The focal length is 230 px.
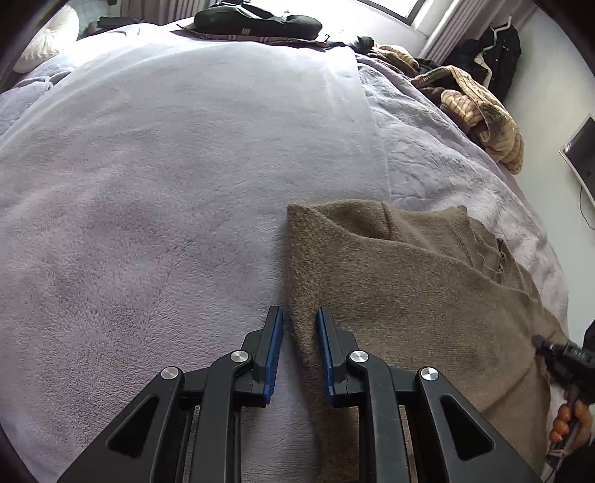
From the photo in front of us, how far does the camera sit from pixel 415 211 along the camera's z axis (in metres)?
0.204

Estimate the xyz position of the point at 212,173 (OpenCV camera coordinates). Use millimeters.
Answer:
(-57, -53, 136)

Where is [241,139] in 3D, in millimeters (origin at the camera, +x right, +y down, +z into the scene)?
(-45, -88, 158)

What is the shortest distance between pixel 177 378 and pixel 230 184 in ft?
0.379

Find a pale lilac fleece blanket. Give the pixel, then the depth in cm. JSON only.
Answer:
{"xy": [167, 204], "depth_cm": 11.5}

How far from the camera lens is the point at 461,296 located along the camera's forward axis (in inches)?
6.02

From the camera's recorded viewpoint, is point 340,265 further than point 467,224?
No

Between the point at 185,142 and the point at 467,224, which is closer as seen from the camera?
the point at 185,142

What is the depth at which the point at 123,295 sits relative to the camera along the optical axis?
0.086 meters

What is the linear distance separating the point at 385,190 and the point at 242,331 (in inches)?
6.81

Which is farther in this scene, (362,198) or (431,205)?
(431,205)

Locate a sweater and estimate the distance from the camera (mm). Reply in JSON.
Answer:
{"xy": [409, 297], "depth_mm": 134}

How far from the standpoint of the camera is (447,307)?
0.142 meters

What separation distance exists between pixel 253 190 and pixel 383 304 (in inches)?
4.25

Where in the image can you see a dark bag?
[257, 22]

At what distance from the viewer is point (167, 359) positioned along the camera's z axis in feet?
0.274

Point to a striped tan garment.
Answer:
(483, 123)

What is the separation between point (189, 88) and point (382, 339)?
0.868 ft

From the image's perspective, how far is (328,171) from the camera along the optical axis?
0.181 metres

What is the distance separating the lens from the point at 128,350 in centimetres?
7.6

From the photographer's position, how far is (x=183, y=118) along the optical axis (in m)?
0.145
